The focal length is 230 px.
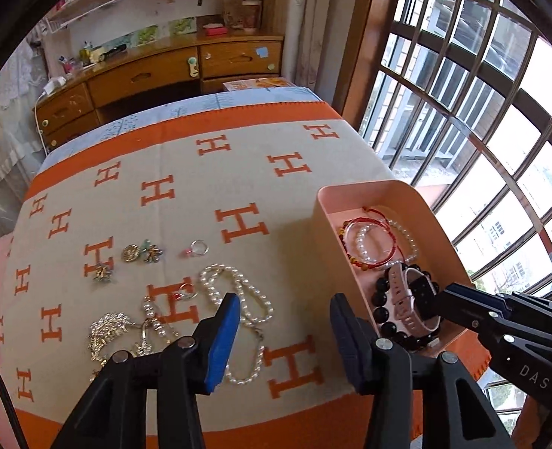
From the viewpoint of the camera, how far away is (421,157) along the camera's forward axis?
1.306m

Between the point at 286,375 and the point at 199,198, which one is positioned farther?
the point at 199,198

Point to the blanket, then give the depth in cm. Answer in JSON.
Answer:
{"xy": [194, 167], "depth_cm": 28.5}

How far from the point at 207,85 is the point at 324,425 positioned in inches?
41.71

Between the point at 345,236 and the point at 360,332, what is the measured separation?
153 mm

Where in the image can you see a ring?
(198, 248)

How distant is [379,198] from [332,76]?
0.767m

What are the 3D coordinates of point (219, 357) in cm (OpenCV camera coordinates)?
(-2.2, 5.0, 7.4)

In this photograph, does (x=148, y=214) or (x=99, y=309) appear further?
(x=148, y=214)

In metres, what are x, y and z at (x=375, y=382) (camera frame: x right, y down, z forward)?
(0.032, 0.051, 0.057)

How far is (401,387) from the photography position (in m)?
0.047

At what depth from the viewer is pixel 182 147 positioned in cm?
31.0

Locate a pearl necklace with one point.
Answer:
(242, 306)

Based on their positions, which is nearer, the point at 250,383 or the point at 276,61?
the point at 250,383

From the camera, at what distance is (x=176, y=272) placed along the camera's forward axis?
20.1 centimetres

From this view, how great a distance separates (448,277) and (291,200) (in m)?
0.198

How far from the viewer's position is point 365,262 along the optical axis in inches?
8.21

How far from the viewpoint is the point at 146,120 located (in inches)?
14.52

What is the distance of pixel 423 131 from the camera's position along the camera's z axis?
1.133 metres

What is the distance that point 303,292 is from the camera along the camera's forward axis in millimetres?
199
